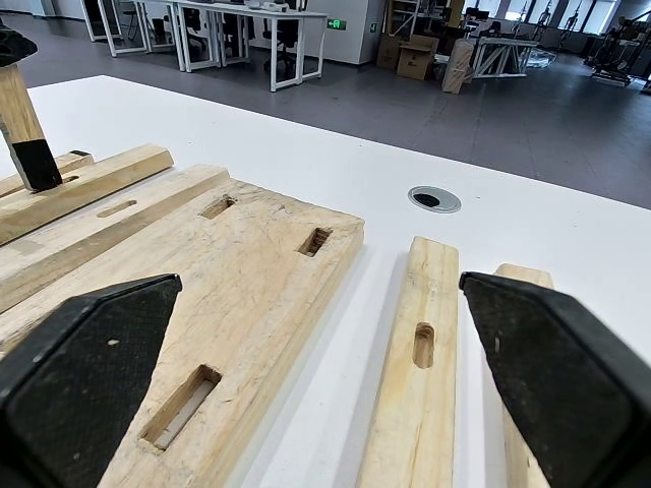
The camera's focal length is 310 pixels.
The spot at pixel [244, 424] is at a depth of 14 cm.
From the lens, the spot at pixel [323, 467] is about 15 cm away.
From the spot at pixel [244, 424] to the spot at pixel [323, 467] it is 4 cm.
The camera depth at the spot at pixel [428, 294] is 22 cm.
